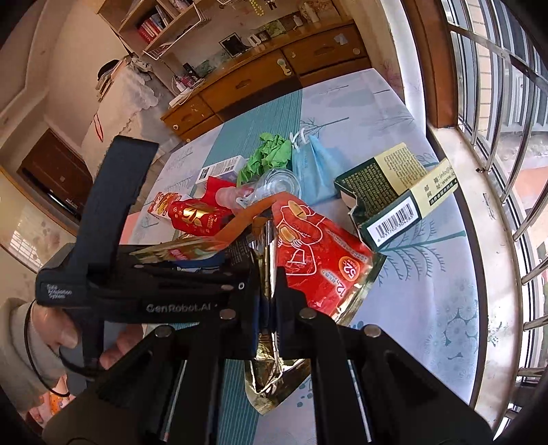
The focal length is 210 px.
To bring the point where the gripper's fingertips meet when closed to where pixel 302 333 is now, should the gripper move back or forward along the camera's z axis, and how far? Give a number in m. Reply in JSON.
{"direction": "back", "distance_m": 0.058}

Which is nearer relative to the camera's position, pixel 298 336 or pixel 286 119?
pixel 298 336

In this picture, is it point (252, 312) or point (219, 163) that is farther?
point (219, 163)

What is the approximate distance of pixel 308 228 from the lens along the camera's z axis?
149 mm

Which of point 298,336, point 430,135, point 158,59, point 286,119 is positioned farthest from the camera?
point 158,59

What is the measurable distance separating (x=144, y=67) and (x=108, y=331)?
1.504 meters

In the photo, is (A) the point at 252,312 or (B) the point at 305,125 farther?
(B) the point at 305,125

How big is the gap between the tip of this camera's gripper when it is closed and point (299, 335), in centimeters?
6.0

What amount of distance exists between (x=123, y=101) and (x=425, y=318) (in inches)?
67.64

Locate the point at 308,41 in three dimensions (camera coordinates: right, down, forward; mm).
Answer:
(164, -709, 628)

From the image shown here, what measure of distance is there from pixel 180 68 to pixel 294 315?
1655 millimetres

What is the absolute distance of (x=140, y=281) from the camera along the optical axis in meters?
0.097

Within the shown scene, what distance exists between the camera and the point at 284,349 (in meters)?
0.065

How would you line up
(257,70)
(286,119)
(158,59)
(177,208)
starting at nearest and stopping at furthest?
(177,208)
(286,119)
(257,70)
(158,59)

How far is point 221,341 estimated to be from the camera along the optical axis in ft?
0.204

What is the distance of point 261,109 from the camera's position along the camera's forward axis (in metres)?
0.454

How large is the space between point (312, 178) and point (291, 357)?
19.7 centimetres

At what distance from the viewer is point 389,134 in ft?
0.734

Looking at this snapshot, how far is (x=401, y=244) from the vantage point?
0.513ft

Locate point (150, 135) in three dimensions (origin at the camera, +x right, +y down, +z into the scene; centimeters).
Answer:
(-77.4, -52.9, 115.5)

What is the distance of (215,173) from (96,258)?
0.245 m

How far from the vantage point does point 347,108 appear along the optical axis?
0.293m

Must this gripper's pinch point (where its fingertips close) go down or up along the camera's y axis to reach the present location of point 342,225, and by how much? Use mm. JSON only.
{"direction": "up", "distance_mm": 27}

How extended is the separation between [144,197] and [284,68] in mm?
1539

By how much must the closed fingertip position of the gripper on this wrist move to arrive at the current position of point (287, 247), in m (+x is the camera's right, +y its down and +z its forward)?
(0.012, -0.016, 0.009)

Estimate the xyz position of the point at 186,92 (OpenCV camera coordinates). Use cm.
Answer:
(-49.2, -74.2, 104.3)

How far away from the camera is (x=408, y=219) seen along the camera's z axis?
0.426ft
